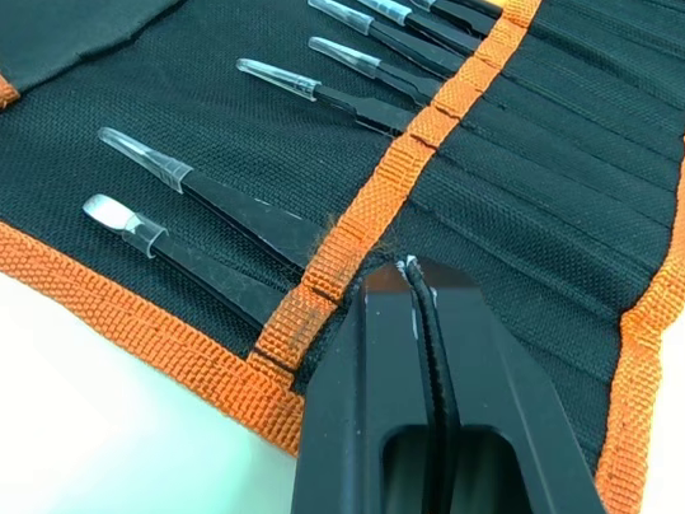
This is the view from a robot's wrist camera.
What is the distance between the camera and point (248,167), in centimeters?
It's roughly 11.9 centimeters from the lens.
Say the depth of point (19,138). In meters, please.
Approximately 0.118 meters.
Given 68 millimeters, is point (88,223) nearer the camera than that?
no
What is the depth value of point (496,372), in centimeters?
6.4 centimeters from the camera.
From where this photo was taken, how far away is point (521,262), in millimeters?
Approximately 115 millimeters.
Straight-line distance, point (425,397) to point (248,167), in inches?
Somewhere around 3.0 inches.
